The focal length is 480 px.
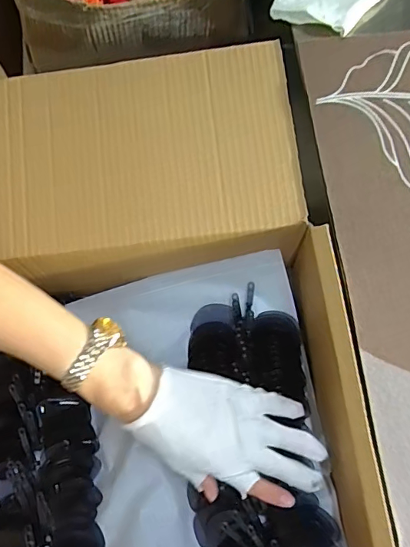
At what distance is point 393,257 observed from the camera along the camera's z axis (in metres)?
0.395

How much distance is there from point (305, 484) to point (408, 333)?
14.7 centimetres

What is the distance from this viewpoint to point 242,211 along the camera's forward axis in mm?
398

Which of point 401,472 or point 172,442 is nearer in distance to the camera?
point 401,472

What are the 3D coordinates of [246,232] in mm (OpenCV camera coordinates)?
(33, -33, 397)

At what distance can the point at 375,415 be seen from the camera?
0.351 metres

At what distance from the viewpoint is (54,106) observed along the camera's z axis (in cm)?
44.2

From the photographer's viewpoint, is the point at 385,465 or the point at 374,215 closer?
the point at 385,465

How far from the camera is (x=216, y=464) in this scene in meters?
0.383

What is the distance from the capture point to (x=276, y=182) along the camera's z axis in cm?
40.4

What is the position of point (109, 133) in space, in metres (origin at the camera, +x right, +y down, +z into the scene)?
(-0.088, -0.126, 0.437)

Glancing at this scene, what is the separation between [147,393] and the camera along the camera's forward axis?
0.374 meters

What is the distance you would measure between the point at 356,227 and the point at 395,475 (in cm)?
19.2

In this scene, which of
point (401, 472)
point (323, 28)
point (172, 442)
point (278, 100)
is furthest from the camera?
point (323, 28)

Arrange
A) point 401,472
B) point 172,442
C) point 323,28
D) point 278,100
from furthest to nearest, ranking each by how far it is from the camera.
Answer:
point 323,28 > point 278,100 > point 172,442 > point 401,472

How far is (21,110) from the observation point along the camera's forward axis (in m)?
0.450

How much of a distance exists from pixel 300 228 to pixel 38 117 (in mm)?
264

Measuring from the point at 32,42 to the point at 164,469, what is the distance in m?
0.506

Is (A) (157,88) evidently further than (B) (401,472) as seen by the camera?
Yes

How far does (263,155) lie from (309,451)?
0.820 feet

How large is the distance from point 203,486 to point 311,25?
43.6 cm

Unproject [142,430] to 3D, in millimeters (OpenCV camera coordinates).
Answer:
(-51, 128, 377)

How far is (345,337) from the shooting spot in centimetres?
35.4
